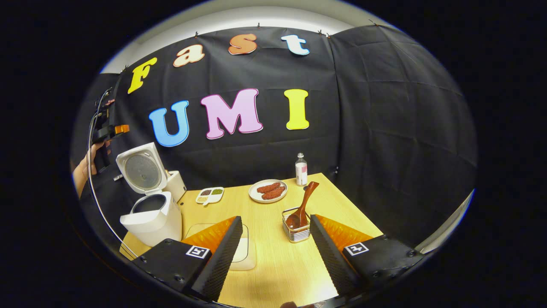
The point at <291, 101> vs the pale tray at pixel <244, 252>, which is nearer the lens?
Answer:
Pretty sure it's the pale tray at pixel <244, 252>.
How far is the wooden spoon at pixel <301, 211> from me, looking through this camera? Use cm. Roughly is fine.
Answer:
Its depth is about 39 centimeters.
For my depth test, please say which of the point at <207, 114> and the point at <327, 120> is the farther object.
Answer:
The point at <327, 120> is further.
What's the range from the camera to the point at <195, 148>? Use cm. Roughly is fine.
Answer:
About 77 centimeters.
